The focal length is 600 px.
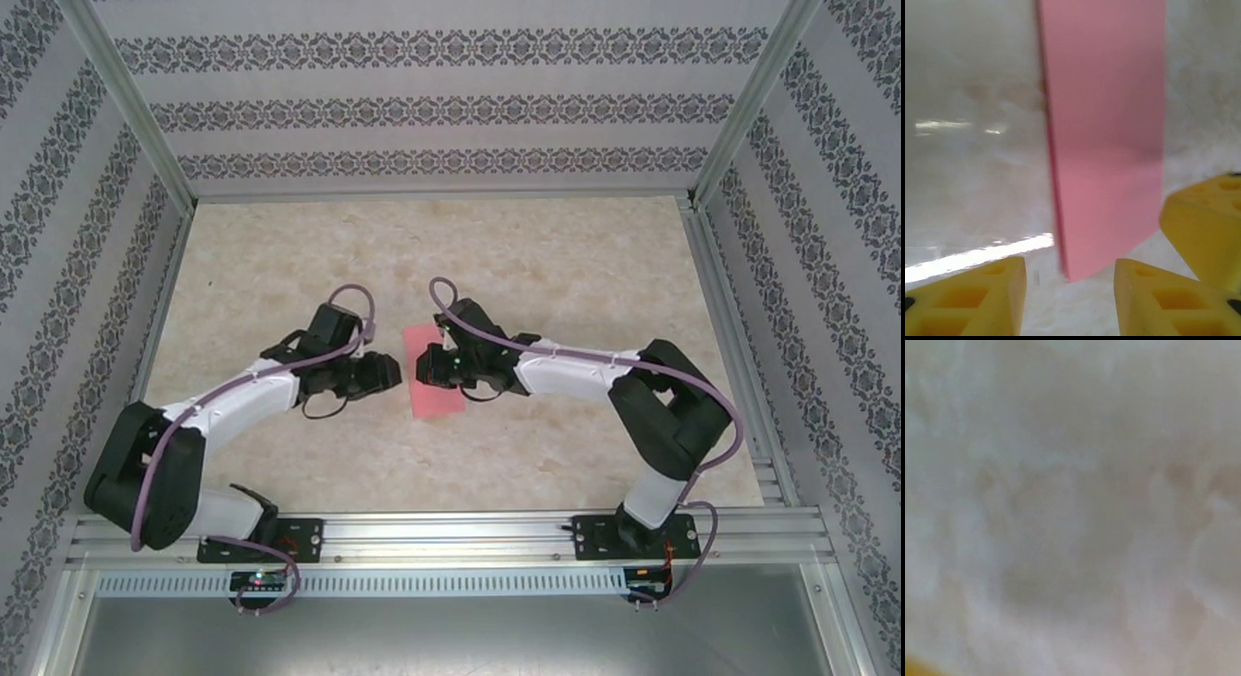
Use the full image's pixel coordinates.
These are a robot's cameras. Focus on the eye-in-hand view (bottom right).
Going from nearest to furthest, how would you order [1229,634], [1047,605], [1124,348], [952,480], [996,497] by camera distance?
[1229,634] < [1124,348] < [1047,605] < [996,497] < [952,480]

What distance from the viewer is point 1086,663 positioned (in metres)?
0.190

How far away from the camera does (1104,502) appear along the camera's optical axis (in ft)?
0.607

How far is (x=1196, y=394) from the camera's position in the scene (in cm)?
16.0

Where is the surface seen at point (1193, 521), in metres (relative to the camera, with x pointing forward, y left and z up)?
(0.159, -0.033, -0.004)

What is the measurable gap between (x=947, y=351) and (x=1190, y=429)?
12.8cm

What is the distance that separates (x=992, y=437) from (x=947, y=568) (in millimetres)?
60

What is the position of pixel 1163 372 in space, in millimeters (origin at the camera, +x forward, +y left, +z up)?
(169, -26, 38)

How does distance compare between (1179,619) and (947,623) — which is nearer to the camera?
(1179,619)

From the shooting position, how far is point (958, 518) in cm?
24.7

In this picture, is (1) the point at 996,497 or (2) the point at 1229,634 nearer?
(2) the point at 1229,634

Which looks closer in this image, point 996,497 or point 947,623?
point 996,497

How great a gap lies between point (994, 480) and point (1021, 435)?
0.073ft

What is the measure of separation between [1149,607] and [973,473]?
0.328 ft

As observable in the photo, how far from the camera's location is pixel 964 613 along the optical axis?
0.243 meters

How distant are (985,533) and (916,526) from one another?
52 millimetres

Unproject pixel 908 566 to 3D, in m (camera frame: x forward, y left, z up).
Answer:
(0.276, 0.072, -0.027)

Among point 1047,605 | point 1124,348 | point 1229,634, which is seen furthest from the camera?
point 1047,605

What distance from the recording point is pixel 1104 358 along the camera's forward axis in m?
0.187

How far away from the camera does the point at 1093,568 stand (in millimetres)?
188

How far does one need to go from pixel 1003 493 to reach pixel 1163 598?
0.082 meters

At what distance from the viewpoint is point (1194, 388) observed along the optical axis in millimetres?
160

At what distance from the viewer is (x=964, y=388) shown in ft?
0.800
